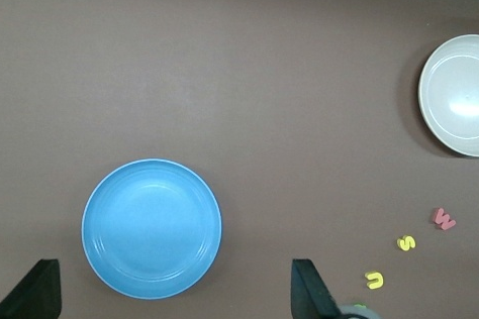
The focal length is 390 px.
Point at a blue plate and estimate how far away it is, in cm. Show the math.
Position in the image: (152, 215)
Edges: (82, 229), (220, 229)
Size in pixels = 220 - 82 = 138 px
True size ≈ 19.7 cm
Depth = focal length * true size / size in pixels = 390 * 19.7 / 138 = 55.7 cm
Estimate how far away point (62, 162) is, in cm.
57.5
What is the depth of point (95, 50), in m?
0.593
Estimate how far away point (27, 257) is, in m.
0.561
